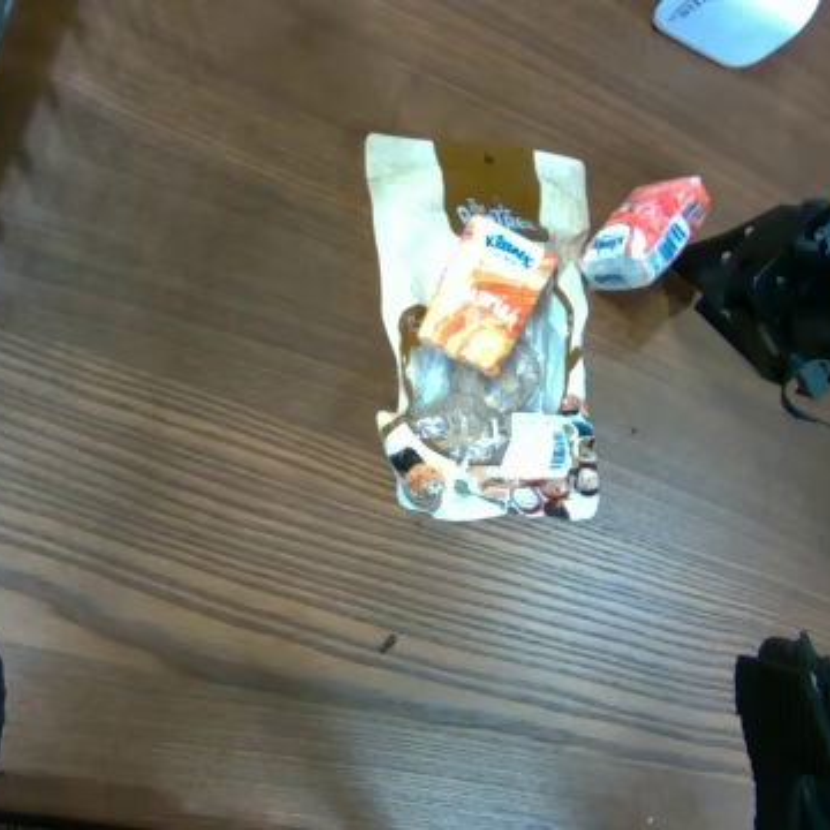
- Report the longest visible dimension of the packet at (489, 429).
- 0.224 m
